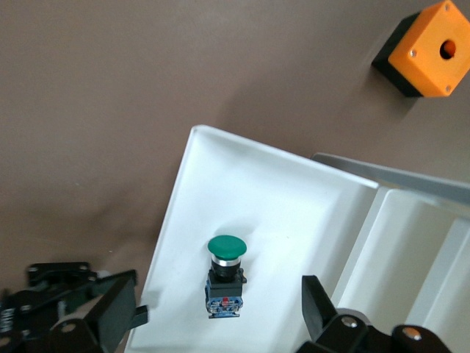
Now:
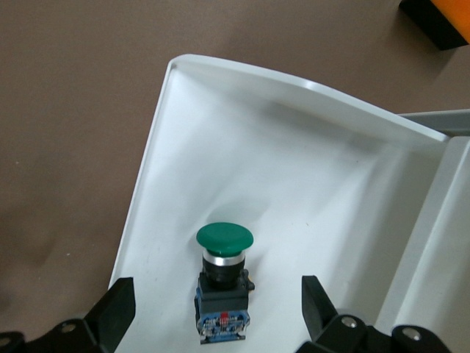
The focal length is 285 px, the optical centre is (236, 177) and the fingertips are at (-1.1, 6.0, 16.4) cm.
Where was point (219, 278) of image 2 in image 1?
[222, 274]
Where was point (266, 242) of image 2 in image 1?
[257, 249]
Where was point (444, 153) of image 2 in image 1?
[375, 196]
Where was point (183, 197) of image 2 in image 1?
[199, 217]
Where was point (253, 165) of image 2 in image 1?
[249, 196]
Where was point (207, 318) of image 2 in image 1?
[213, 300]
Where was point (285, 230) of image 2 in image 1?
[271, 241]
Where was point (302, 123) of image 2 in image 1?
[285, 167]
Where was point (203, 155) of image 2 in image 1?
[214, 189]
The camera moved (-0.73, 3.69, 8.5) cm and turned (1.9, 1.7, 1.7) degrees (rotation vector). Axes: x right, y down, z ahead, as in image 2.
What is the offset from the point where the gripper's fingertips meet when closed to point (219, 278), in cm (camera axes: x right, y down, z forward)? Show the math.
Same point in image 1: (222, 274)
Lens distortion: small
Without the rotation = (222, 274) rotated by (-1.9, -1.7, -1.7) degrees = (216, 285)
Disparity in y = 285 - 278 = 7 px, too small to triangulate
Depth ≈ 18.6 cm
Right of the camera = (x - centre x) · depth / focal length = (219 - 236) · 18.6 / 285 = -1.1 cm
Down from the camera = (y - centre y) · depth / focal length = (278 - 177) · 18.6 / 285 = 6.6 cm
From the fingertips = (right, down, depth) - fingertips = (-1.1, 6.6, 18.6) - (-1.1, 6.0, 16.4) = (0.0, 0.6, 2.2) cm
Would the fingertips close on that exact spot? no
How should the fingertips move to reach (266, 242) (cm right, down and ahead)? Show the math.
Same point in image 1: (257, 249)
Lens distortion: small
Without the rotation = (257, 249) rotated by (-1.9, -1.7, -1.7) degrees = (251, 258)
Disparity in y = 258 - 242 = 16 px
Pixels from centre = 258 - 177 = 81 px
Depth = (focal length · move down - pixels from centre · move ahead) / disparity = (285 · 3.69 - 81 · 8.5) / 16 = (1051.65 - 688.5) / 16 = 363.15 / 16 = 22.7 cm
Right of the camera = (x - centre x) · depth / focal length = (266 - 236) · 22.7 / 285 = 2.4 cm
Down from the camera = (y - centre y) · depth / focal length = (242 - 177) · 22.7 / 285 = 5.2 cm
From the fingertips = (right, down, depth) - fingertips = (2.4, 5.2, 22.7) - (-1.1, 6.0, 16.4) = (3.5, -0.8, 6.3) cm
Would the fingertips close on that exact spot? no
